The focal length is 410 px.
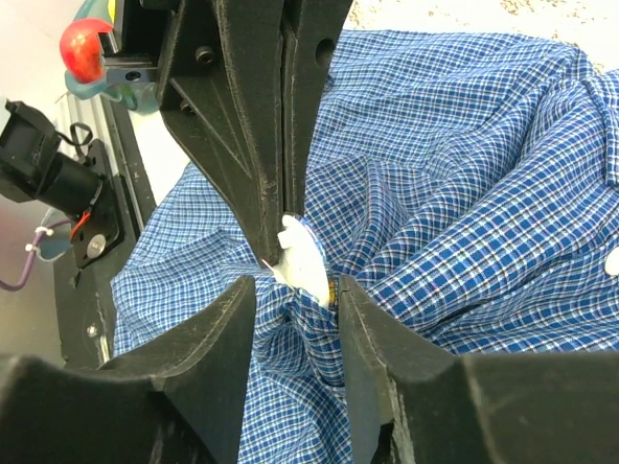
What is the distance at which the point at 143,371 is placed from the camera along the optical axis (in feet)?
0.22

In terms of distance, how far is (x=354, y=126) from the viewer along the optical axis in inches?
14.55

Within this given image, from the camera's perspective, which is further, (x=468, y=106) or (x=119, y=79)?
(x=468, y=106)

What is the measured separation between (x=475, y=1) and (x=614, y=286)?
29.2cm

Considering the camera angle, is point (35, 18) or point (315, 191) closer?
point (315, 191)

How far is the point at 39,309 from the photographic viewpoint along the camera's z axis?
1.599 ft

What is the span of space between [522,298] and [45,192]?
0.49 m

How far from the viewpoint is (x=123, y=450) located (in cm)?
5.2

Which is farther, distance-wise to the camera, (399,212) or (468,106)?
(468,106)

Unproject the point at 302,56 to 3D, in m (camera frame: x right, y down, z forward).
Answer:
(-0.002, -0.058, 0.135)

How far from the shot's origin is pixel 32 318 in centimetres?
48.7

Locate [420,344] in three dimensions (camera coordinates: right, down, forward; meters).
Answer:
(0.023, 0.023, 0.084)

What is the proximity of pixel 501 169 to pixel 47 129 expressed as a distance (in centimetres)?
45.5

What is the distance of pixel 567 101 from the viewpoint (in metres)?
0.25

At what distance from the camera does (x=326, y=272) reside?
148 mm

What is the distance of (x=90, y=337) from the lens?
1.402ft

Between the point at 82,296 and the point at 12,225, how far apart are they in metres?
0.25

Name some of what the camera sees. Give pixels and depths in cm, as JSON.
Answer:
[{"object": "brooch", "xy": [301, 261], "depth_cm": 15.0}]
